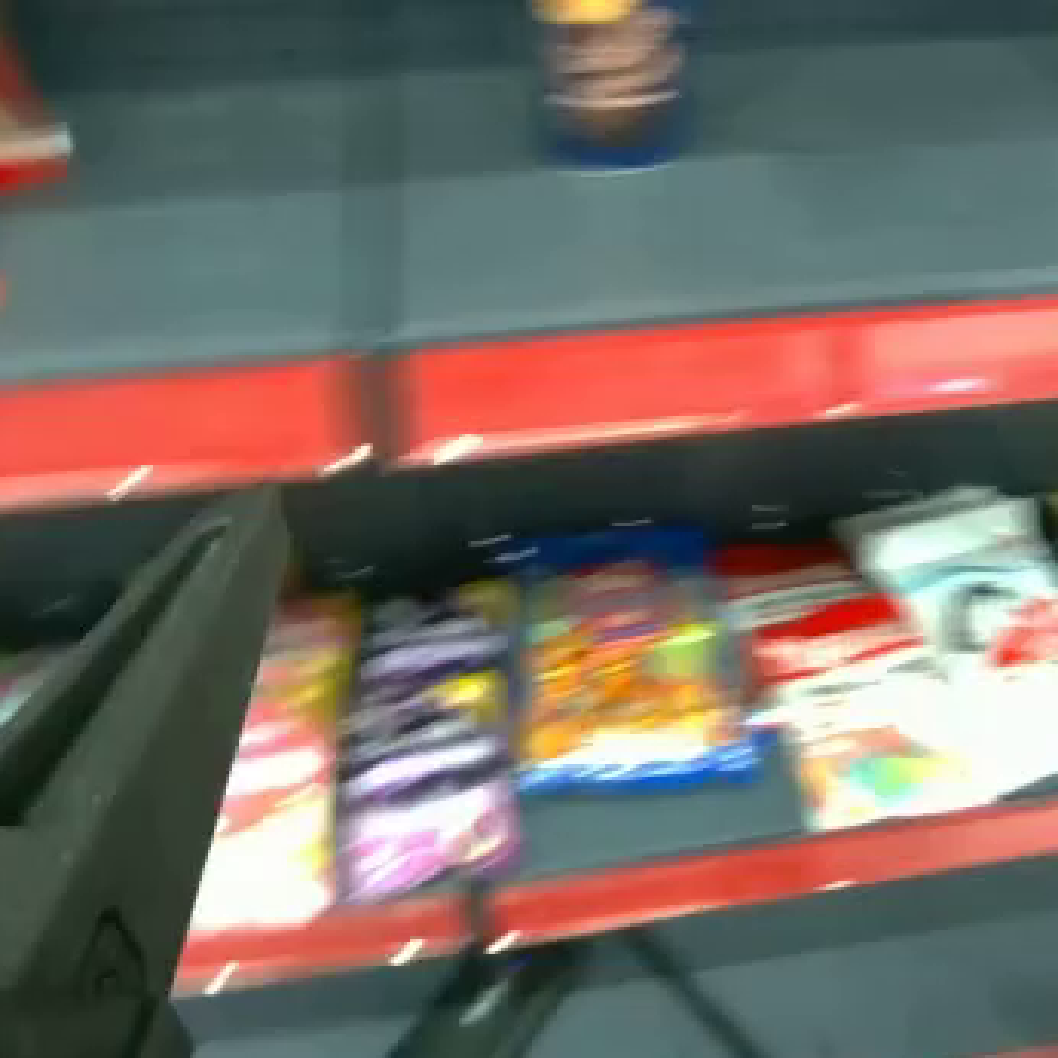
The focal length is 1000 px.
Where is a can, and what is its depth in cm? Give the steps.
Position in the image: (643, 81)
Endpoints: (545, 85), (686, 85)
Size in the image = 686 − 545 = 141 px
Actual size ≈ 6.5 cm
Depth = focal length × actual size / size in the image = 1000 × 6.5 / 141 = 46.1 cm
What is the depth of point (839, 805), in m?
0.668
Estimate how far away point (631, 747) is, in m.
0.674
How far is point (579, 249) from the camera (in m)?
0.415
